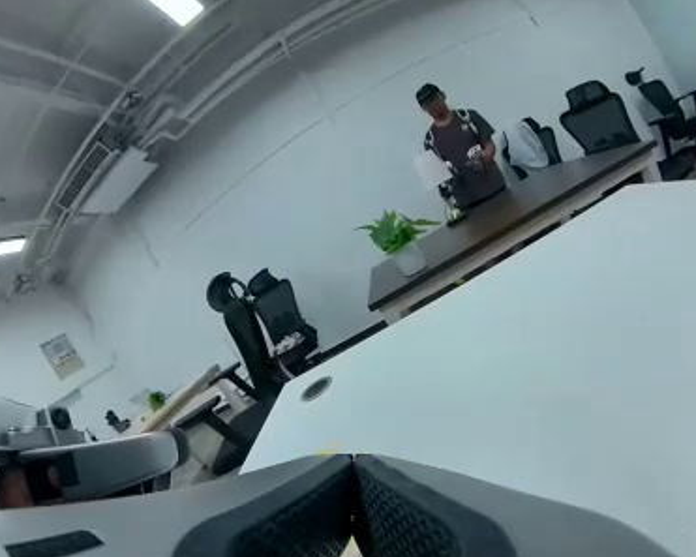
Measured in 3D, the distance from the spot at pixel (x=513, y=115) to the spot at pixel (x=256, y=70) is 2.53 metres.
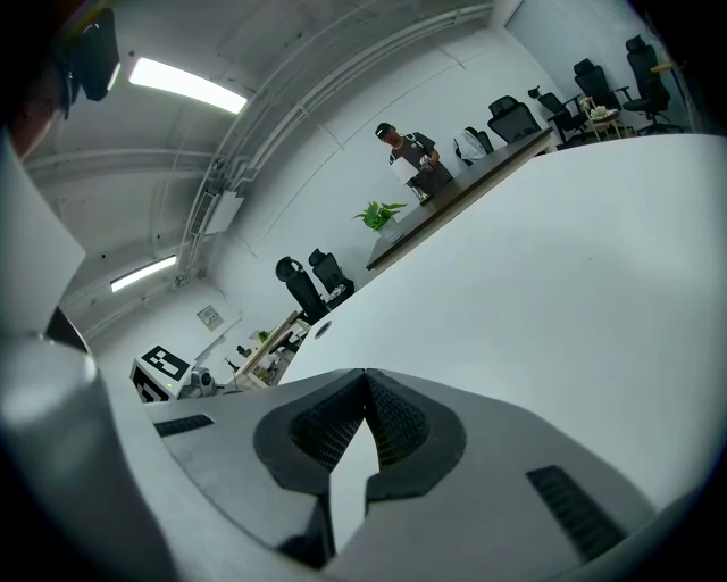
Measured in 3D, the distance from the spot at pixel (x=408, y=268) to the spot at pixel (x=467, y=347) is 0.27 metres.
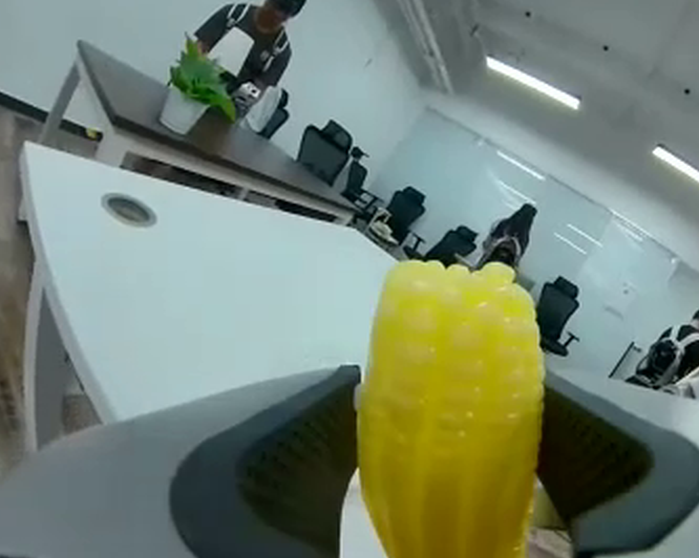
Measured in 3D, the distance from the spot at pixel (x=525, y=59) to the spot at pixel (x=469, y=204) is 2.27 metres.
